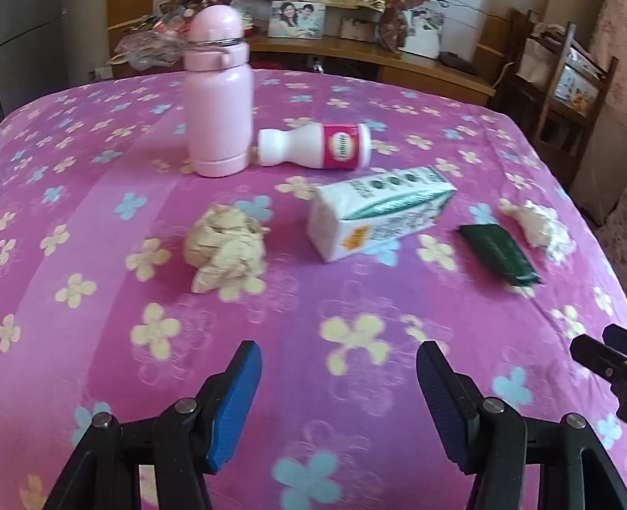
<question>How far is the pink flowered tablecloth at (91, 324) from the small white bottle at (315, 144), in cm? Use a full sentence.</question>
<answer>Measured in 3D, the distance from the pink flowered tablecloth at (91, 324) to the small white bottle at (315, 144) is 24.5 cm.</answer>
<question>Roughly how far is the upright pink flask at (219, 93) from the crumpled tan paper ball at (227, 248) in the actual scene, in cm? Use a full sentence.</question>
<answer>The direct distance between the upright pink flask at (219, 93) and the crumpled tan paper ball at (227, 248) works out to 14.3 cm.</answer>
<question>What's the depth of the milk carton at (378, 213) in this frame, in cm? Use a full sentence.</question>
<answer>From the viewpoint of this photo, the milk carton at (378, 213) is 20.1 cm away.</answer>
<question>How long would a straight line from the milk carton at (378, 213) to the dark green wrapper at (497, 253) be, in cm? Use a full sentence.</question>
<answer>Between the milk carton at (378, 213) and the dark green wrapper at (497, 253), the distance is 11.8 cm.</answer>
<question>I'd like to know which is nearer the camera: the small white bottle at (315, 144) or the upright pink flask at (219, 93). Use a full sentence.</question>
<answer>Comparing the small white bottle at (315, 144) with the upright pink flask at (219, 93), the nearer to the camera is the upright pink flask.</answer>
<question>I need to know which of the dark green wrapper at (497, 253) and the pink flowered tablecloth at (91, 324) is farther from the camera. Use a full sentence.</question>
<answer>Of the dark green wrapper at (497, 253) and the pink flowered tablecloth at (91, 324), the camera is farther from the dark green wrapper.</answer>
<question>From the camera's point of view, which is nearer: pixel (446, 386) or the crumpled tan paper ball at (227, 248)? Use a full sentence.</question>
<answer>Of pixel (446, 386) and the crumpled tan paper ball at (227, 248), the one in front from the camera's view is pixel (446, 386).</answer>
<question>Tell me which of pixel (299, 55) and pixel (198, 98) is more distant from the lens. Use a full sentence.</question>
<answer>Of pixel (299, 55) and pixel (198, 98), the one with the larger depth is pixel (299, 55).</answer>
